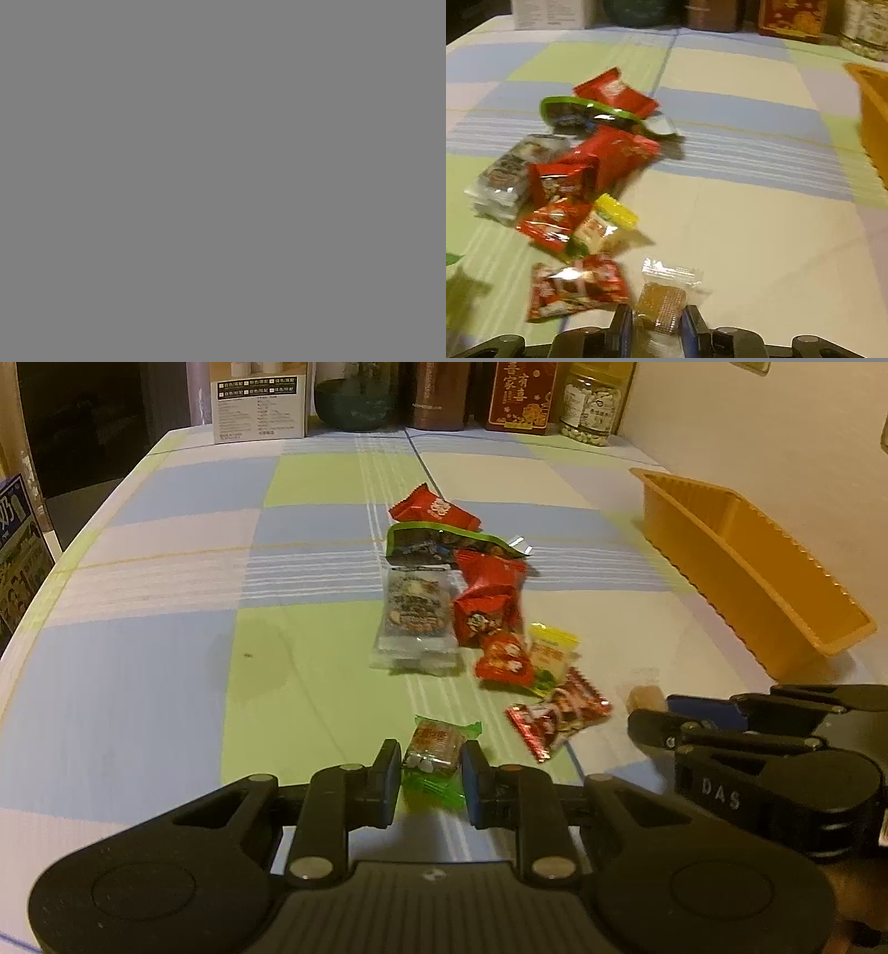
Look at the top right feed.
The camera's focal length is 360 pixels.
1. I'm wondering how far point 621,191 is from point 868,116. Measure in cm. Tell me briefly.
As the crow flies, point 868,116 to point 621,191 is 21.2cm.
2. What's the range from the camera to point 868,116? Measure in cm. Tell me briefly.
The range from the camera to point 868,116 is 27.8cm.
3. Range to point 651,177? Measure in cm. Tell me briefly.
Along the camera's viewing axis, point 651,177 is 25.7cm out.
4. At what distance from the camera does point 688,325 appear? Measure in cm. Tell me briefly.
The estimated depth of point 688,325 from the camera is 10.8cm.
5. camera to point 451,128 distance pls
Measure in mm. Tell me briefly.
The distance from the camera to point 451,128 is 312mm.
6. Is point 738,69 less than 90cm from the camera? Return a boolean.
true
